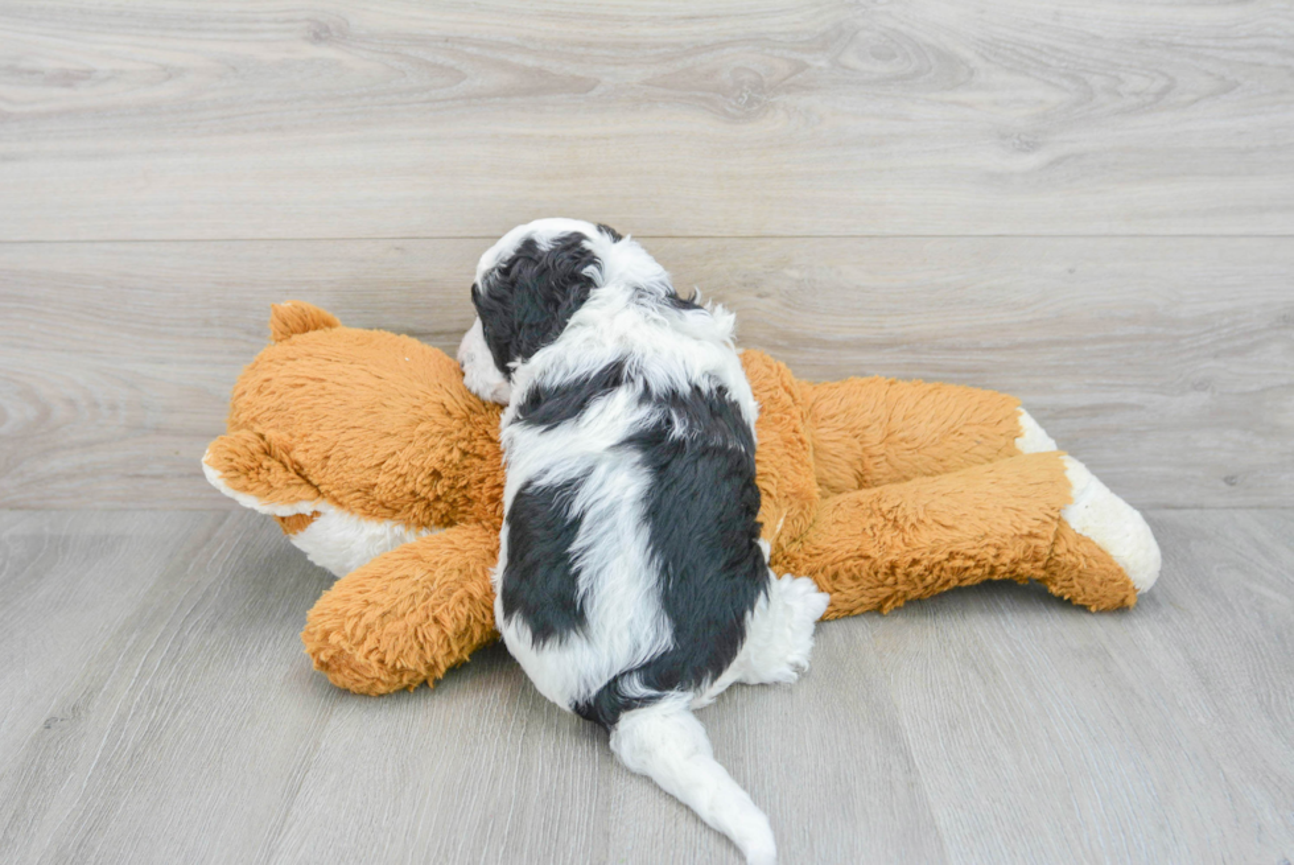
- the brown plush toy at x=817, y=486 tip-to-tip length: 52.0 centimeters
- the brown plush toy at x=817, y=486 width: 21.1 centimeters
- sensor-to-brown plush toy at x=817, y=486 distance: 71.9 centimeters
